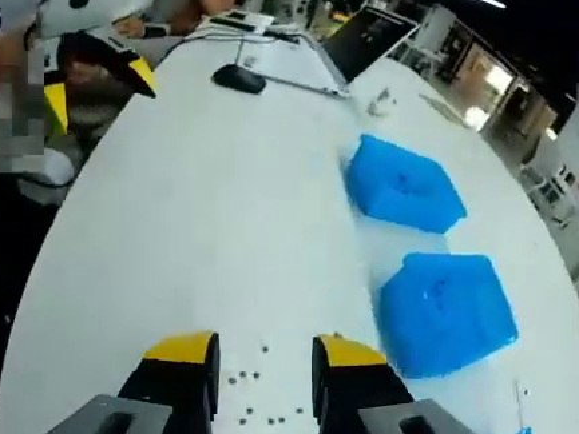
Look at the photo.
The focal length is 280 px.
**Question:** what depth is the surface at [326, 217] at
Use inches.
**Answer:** 13.0in.

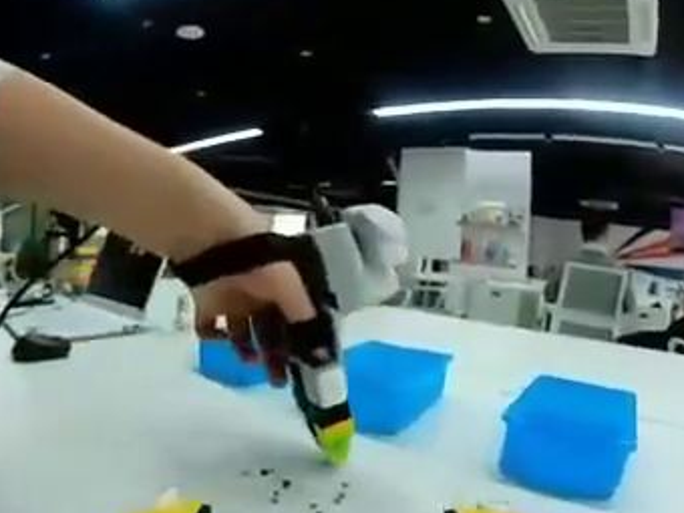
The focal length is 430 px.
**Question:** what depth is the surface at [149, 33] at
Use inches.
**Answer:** 109.9in.

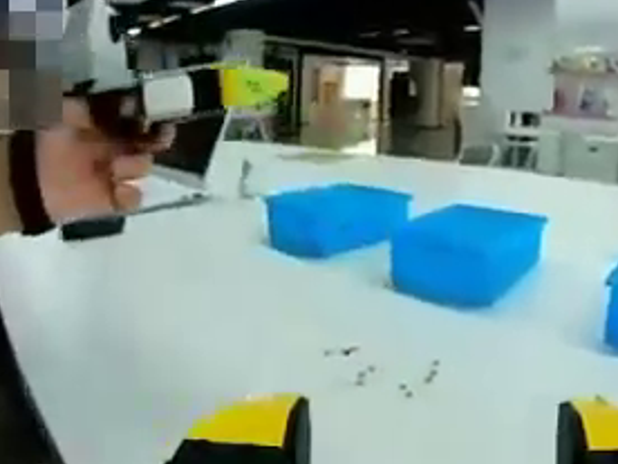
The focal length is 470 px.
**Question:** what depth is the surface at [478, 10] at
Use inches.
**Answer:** 146.2in.

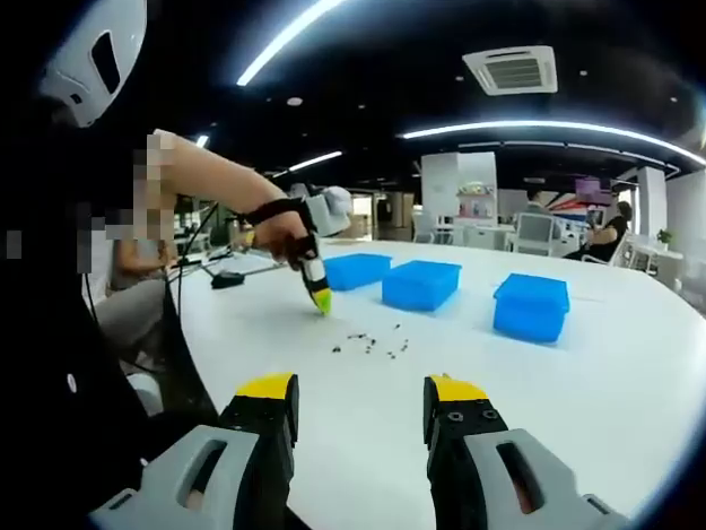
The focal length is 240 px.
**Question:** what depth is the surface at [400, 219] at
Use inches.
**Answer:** 173.1in.

